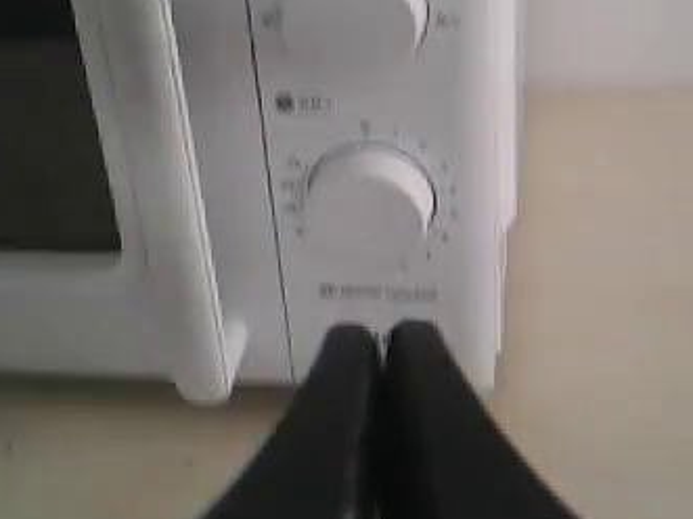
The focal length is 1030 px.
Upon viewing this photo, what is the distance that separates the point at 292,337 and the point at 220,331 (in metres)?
0.035

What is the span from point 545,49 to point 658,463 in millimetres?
338

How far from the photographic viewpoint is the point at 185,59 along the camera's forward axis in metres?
0.345

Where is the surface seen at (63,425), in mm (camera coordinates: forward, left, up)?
(447, 116, -67)

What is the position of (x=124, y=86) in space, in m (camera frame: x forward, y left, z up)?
(0.324, 0.070, 0.054)

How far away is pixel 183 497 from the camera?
1.336 feet

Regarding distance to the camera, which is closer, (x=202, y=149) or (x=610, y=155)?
(x=202, y=149)

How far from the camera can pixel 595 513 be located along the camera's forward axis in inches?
14.97

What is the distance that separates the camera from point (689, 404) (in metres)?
0.421

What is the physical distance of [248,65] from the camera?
1.119ft

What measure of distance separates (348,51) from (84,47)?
0.284 ft

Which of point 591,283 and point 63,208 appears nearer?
point 63,208

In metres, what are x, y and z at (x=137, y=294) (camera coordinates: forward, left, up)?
(0.408, 0.081, -0.013)

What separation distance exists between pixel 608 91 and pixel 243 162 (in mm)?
372

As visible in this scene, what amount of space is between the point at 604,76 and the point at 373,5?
394 millimetres

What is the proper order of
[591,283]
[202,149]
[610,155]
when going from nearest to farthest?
[202,149]
[591,283]
[610,155]

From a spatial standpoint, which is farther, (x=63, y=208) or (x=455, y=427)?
(x=63, y=208)

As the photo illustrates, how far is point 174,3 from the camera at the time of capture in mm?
334

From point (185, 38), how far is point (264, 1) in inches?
1.29

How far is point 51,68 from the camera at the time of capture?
0.362 m

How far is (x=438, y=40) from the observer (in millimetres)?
322

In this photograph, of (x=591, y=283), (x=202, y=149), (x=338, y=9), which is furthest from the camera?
(x=591, y=283)

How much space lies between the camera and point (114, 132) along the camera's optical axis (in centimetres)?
34.6
